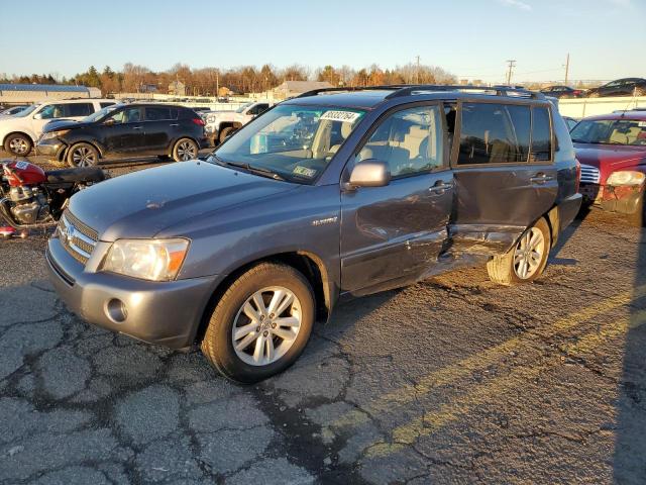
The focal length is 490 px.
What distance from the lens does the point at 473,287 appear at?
5012 mm

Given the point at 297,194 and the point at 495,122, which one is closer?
the point at 297,194

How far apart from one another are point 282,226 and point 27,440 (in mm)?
1805

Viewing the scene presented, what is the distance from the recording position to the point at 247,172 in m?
3.72

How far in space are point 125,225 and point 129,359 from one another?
1.08 meters

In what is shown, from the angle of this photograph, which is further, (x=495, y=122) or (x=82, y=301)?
(x=495, y=122)

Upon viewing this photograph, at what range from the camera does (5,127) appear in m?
15.3

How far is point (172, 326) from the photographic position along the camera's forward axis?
9.20 ft

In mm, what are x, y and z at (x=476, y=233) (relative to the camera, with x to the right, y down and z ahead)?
(1368, -76, 4391)

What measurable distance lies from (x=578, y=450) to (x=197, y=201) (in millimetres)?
2623

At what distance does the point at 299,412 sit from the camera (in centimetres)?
294

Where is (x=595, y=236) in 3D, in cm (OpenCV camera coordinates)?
(393, -8, 714)

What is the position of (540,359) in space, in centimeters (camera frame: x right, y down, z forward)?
(161, 86, 366)

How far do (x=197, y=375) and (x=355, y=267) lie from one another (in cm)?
131

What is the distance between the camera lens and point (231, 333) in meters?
3.03

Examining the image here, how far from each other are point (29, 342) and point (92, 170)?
11.7ft

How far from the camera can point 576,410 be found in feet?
10.0

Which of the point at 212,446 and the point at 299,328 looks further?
the point at 299,328

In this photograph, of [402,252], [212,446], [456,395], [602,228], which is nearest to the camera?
[212,446]

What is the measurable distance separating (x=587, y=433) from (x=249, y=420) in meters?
1.95

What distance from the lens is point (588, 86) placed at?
60.2 meters

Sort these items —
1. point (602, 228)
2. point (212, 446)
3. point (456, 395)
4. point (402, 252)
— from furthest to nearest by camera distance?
point (602, 228), point (402, 252), point (456, 395), point (212, 446)

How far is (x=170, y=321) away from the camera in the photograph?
2.79m
